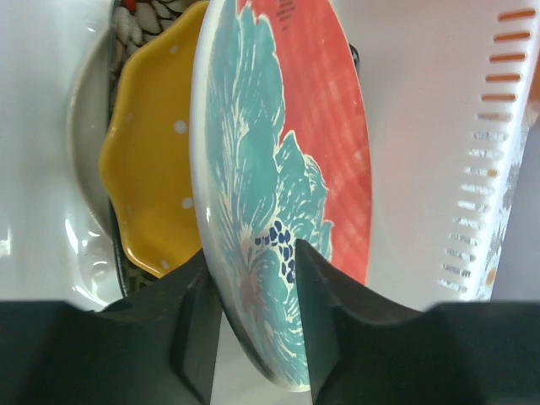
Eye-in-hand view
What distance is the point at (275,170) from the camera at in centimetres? Approximately 14.9 cm
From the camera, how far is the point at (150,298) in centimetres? Approximately 7.9 cm
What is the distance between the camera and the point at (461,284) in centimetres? Approximately 23.0 cm
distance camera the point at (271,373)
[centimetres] Approximately 12.2 cm
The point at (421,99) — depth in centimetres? Approximately 24.0 cm
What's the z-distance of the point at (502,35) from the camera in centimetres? Approximately 20.0 cm
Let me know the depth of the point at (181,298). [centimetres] Approximately 8.0 cm
